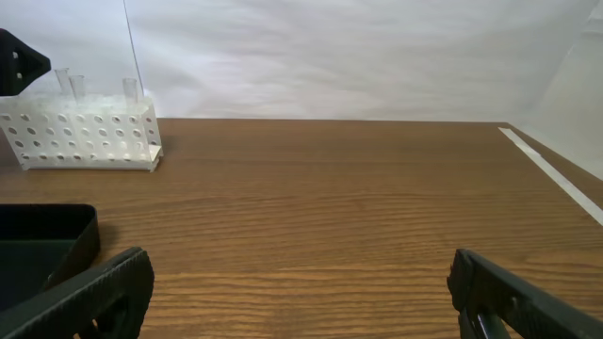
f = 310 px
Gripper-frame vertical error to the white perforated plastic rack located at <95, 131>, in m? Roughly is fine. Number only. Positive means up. -0.07
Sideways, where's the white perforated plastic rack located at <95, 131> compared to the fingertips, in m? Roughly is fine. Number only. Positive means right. -0.28
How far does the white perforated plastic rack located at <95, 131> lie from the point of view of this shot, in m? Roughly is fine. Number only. 0.41
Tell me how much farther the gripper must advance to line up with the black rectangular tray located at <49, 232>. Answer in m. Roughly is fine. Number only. 0.18
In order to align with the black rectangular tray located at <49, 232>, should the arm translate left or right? left
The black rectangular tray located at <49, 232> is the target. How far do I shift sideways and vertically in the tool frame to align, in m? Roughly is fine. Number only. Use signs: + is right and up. [-0.27, -0.13]
